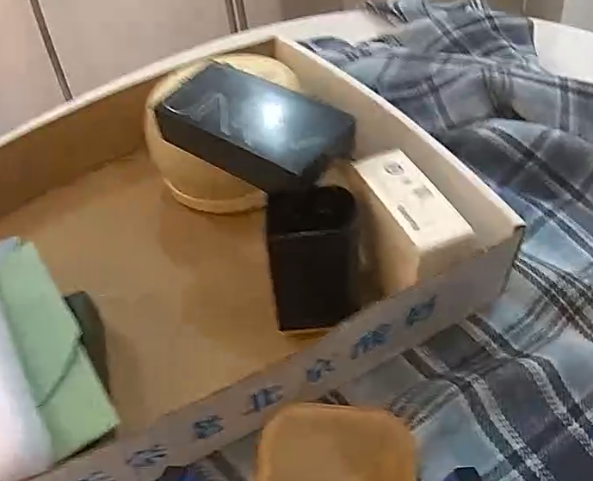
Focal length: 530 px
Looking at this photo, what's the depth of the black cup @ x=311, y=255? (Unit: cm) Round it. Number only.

17

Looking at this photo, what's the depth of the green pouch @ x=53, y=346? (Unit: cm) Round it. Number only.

16

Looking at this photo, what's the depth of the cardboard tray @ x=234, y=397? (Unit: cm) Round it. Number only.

14

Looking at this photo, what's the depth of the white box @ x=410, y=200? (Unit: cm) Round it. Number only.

17

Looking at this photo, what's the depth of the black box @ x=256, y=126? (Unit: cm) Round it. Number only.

18

